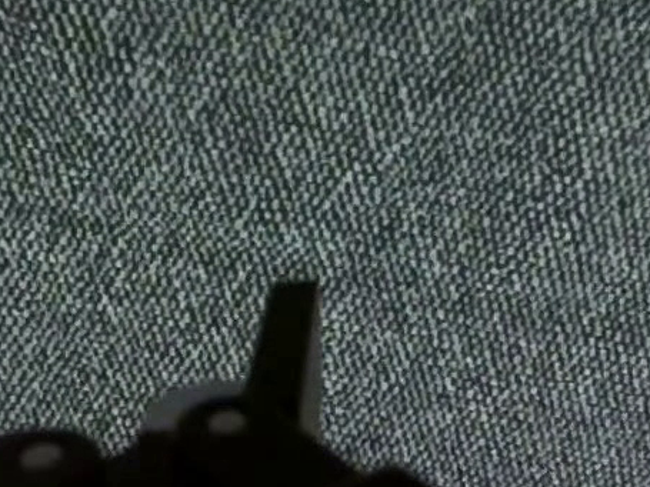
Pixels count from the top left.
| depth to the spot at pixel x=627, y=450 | 335 mm |
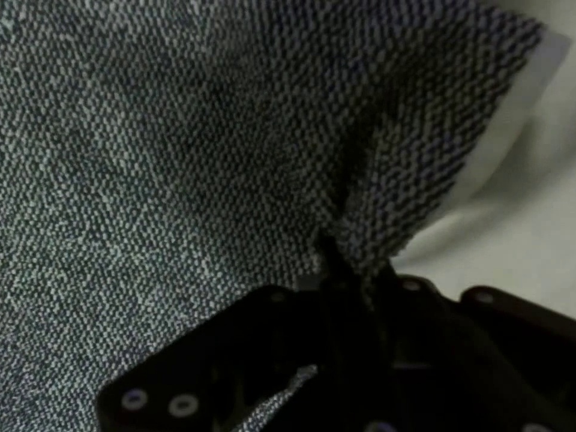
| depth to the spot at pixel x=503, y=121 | 133 mm |
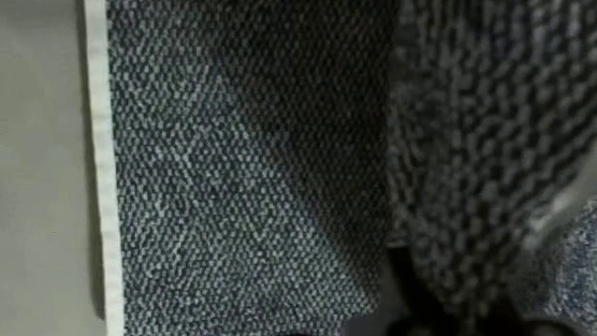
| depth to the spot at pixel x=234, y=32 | 298 mm |
